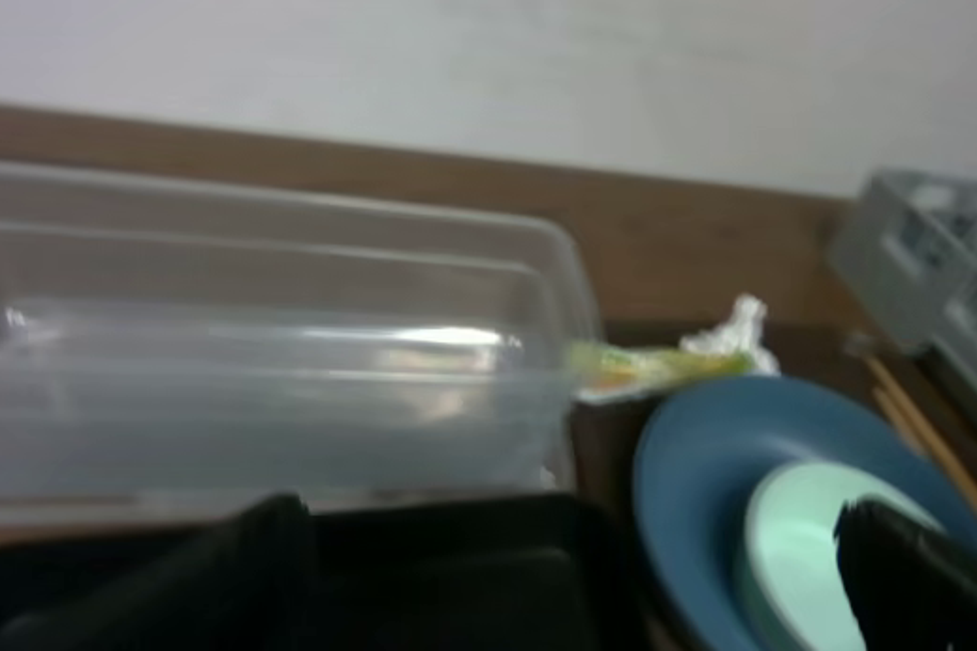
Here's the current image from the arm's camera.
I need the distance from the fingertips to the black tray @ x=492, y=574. ~23.1 cm.
